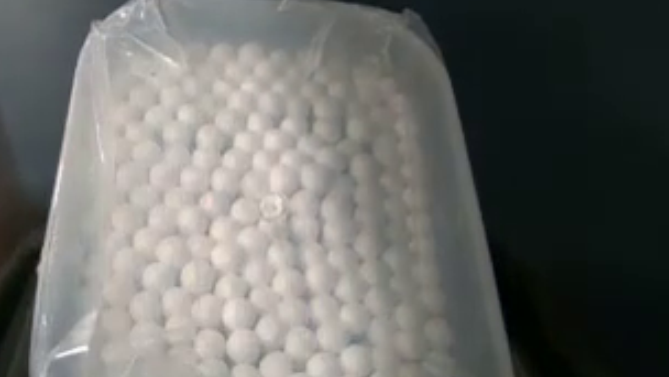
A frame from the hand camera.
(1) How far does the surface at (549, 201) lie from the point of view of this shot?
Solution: 22.7 centimeters
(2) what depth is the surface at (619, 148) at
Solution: 24.3 centimeters
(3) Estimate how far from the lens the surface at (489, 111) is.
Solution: 25.0 centimeters
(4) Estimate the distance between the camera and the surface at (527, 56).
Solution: 26.9 centimeters
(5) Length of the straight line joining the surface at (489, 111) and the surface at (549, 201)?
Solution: 3.8 centimeters
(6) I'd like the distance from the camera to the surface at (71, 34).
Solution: 25.4 centimeters
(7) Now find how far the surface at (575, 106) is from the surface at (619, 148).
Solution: 2.0 centimeters
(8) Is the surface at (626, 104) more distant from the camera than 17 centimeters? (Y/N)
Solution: Y
